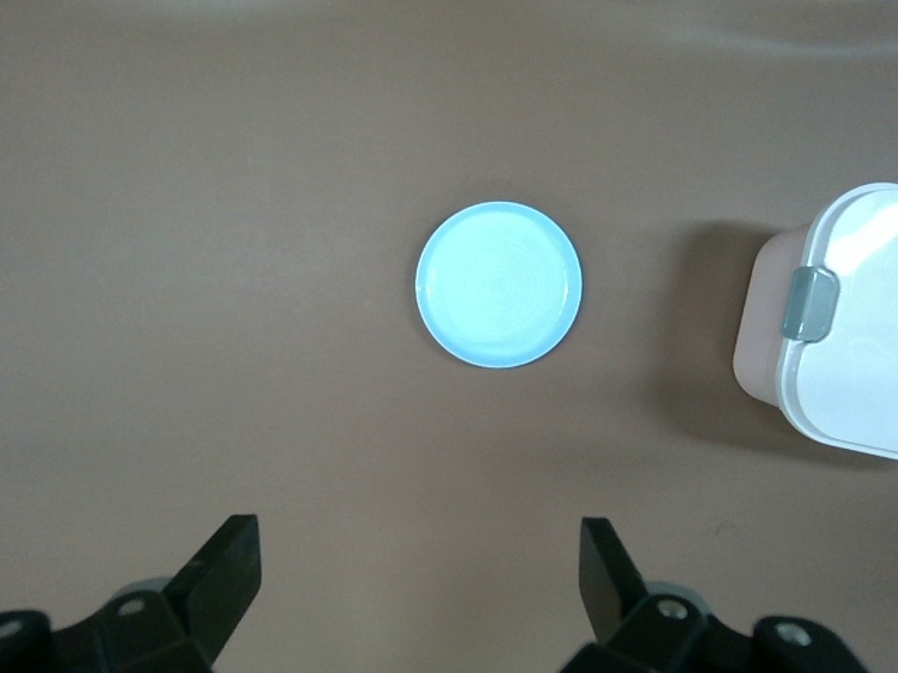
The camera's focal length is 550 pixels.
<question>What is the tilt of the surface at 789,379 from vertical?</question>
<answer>44°.</answer>
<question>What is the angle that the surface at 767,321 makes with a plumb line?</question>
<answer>9°.</answer>
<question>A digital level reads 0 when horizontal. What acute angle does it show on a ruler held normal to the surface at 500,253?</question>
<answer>89°.</answer>
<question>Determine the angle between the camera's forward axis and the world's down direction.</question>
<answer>3°.</answer>
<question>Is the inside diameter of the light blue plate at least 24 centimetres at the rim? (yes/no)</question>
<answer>No.</answer>
